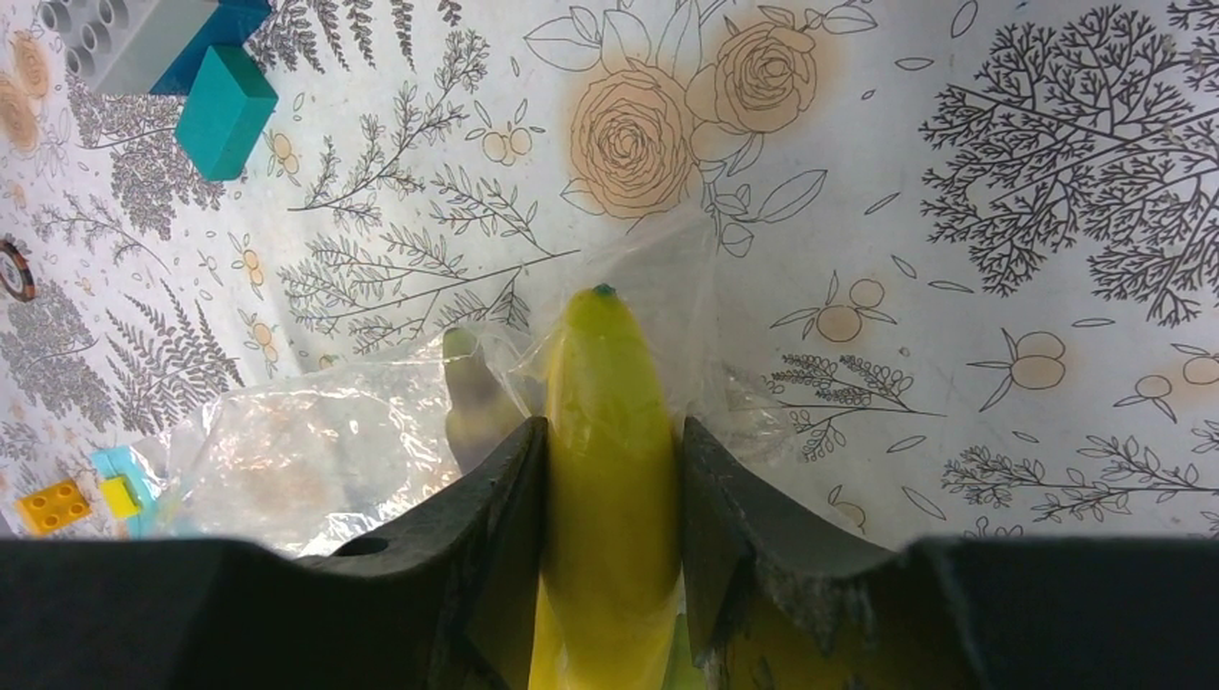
Input: In a mirror-image copy of the picture, is the banana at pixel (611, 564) farther right than the teal block at pixel (230, 101)?
Options: yes | no
Output: no
Input: In standard image pixel coordinates, would the check x(the teal block at pixel (230, 101)) > x(the banana) pass?
Options: yes | no
Output: no
